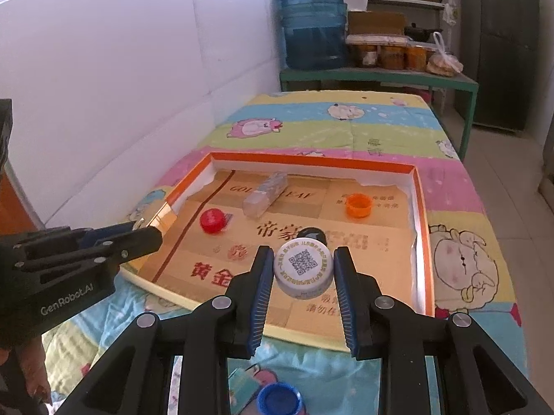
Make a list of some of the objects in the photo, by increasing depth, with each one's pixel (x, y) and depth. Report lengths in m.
black bottle cap: [314, 233], 0.248 m
red bottle cap: [213, 220], 0.272 m
clear plastic bottle: [256, 203], 0.278 m
orange bottle cap: [358, 205], 0.292 m
green metal table: [460, 82], 0.799 m
brown cardboard box: [359, 23], 0.899 m

